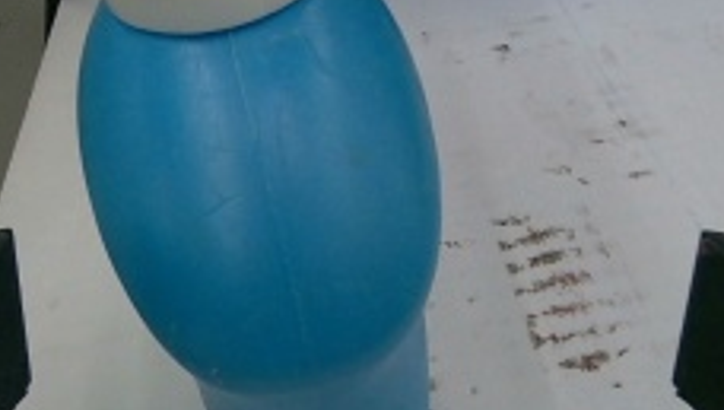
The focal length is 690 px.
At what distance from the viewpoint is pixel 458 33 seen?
377 millimetres

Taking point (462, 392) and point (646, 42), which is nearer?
point (462, 392)

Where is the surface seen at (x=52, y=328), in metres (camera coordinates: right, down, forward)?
(-0.124, 0.050, 0.263)

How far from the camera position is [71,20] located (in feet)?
1.371

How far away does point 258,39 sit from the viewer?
3.34 inches

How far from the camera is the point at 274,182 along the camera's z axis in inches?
3.26

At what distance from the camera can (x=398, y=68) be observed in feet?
0.312

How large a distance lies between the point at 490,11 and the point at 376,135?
32.2 centimetres

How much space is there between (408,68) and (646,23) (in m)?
0.313

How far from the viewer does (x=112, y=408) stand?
0.784ft

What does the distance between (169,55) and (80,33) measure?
1.199 ft

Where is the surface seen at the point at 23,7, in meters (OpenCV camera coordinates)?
(-0.870, -0.508, 1.693)

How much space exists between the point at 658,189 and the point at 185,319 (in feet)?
0.829

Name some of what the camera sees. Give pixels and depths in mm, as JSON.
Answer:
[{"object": "bottle", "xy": [271, 252], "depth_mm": 83}]

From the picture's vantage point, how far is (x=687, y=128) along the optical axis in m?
0.318

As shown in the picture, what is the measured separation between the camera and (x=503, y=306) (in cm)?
26.0

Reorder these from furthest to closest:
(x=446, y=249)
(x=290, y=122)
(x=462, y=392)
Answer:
1. (x=446, y=249)
2. (x=462, y=392)
3. (x=290, y=122)

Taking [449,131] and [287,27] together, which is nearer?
[287,27]
